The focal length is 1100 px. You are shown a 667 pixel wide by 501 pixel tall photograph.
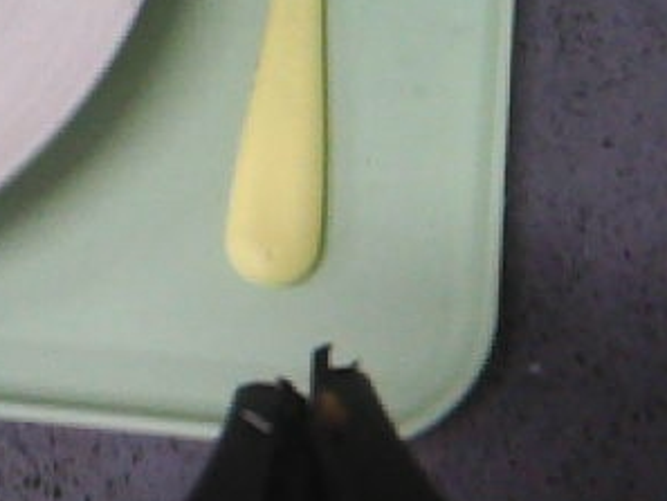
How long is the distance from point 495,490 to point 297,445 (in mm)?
159

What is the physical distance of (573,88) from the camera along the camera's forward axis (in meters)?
0.28

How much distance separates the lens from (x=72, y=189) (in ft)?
0.87

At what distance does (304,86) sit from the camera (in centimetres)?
26.6

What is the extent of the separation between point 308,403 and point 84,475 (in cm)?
15.4

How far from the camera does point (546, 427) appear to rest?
0.831 ft

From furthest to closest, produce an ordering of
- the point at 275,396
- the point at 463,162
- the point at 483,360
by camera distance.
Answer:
the point at 463,162
the point at 483,360
the point at 275,396

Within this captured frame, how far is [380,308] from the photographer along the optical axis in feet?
0.84

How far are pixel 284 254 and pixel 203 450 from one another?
0.155 feet

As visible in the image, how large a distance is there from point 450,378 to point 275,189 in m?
0.06

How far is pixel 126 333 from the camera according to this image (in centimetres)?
25.5

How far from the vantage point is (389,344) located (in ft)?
0.84

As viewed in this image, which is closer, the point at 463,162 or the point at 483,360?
the point at 483,360

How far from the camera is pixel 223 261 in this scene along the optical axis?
0.26 metres

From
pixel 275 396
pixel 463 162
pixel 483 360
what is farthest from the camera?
pixel 463 162

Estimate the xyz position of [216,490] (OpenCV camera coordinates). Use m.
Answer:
(-0.009, 0.019, 0.091)

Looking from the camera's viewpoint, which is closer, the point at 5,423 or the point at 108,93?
the point at 5,423

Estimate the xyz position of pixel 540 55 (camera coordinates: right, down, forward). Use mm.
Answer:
(52, -49, 277)

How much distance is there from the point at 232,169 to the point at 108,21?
4.6cm

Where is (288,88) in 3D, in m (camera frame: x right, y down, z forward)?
(-0.011, -0.039, 0.266)

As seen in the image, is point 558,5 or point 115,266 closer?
point 115,266

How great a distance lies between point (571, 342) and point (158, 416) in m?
0.10

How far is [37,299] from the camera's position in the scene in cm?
25.6
